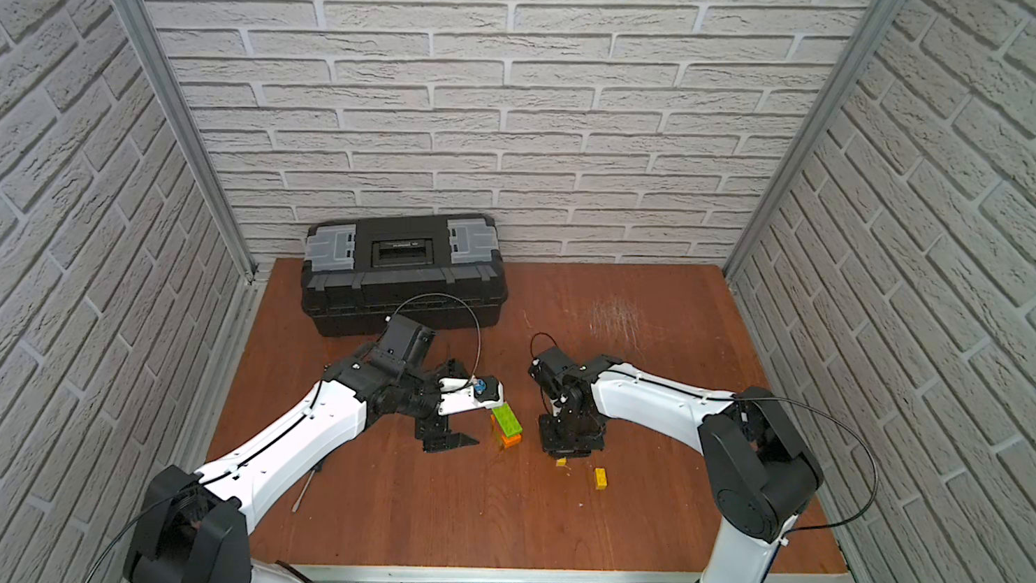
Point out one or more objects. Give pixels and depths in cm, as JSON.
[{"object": "black plastic toolbox", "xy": [425, 271], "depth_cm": 98.3}]
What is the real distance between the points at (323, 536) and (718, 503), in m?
0.61
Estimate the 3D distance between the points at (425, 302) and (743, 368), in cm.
67.8
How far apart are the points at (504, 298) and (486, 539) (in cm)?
46.0
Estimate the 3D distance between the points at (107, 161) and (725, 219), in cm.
120.5
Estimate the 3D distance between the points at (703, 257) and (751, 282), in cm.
12.1
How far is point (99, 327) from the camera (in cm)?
75.8
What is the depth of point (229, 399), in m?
1.00
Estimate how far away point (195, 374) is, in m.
1.05
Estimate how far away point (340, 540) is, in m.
0.84
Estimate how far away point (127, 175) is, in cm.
82.2
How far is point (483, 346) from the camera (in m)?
1.10
